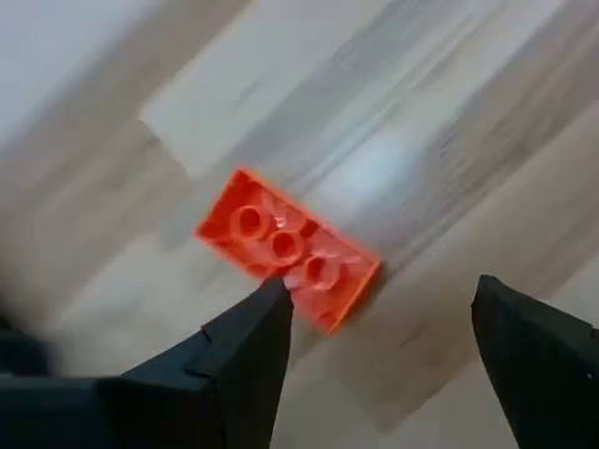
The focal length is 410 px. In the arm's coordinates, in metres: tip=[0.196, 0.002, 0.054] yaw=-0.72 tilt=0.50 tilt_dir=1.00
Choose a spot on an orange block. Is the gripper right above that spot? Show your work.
Orange block: pixel (287, 247)
Spot straight below the gripper: (379, 295)
Error right in the picture ≈ -0.033 m
Error up in the picture ≈ 0.018 m
Picture right, in the arm's axes = (cos(yaw), sin(yaw)) = (cos(-0.72), sin(-0.72)) = (0.752, -0.659)
Picture up, in the arm's axes = (-sin(yaw), cos(yaw)) = (0.659, 0.752)
Move = error right * picture right + error up * picture up = -0.033 * (0.752, -0.659) + 0.018 * (0.659, 0.752) = (-0.013, 0.035) m
Goal = tip + move = (0.196, 0.002) + (-0.013, 0.035) = (0.183, 0.037) m
Distance to move = sqrt((-0.013)^2 + 0.035^2) = 0.037 m
Lined up (within 0.02 m)? 0.037 >= 0.02, so no
